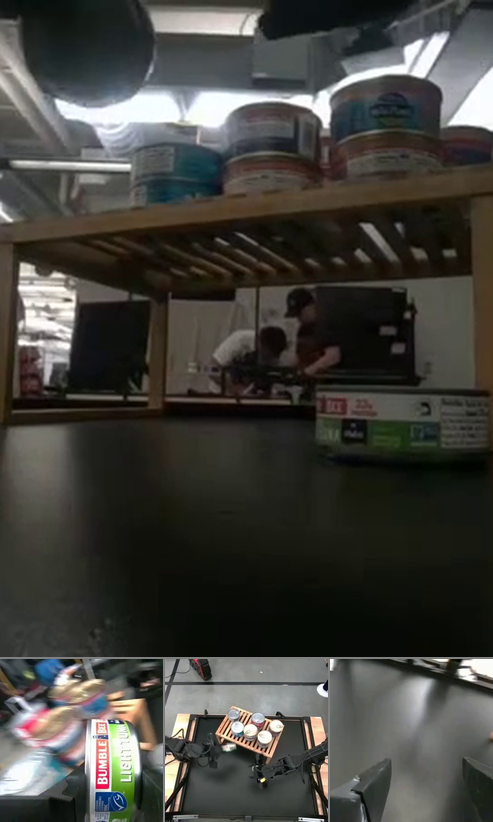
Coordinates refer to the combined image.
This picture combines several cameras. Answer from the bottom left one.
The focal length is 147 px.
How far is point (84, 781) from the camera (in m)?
0.07
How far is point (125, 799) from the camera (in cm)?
8.3
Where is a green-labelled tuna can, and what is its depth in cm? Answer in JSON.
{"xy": [111, 763], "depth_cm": 8.6}
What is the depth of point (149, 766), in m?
0.40
